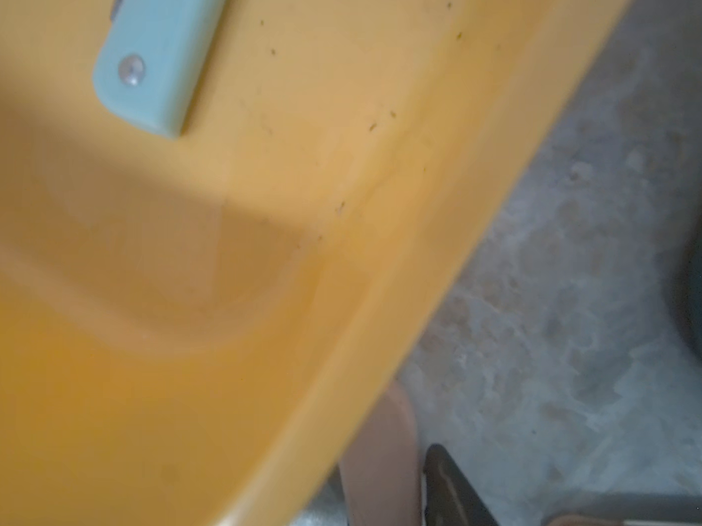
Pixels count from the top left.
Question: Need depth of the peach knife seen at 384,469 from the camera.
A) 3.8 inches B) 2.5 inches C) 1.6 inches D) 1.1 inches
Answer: A) 3.8 inches

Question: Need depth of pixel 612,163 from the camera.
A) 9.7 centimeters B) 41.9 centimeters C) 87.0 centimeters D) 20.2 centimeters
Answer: A) 9.7 centimeters

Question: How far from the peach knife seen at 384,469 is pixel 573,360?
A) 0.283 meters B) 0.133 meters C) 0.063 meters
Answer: C) 0.063 meters

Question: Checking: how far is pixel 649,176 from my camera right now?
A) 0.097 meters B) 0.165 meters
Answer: A) 0.097 meters

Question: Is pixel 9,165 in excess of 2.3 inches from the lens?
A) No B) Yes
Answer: B) Yes

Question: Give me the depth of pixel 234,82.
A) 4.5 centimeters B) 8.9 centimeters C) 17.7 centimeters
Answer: B) 8.9 centimeters

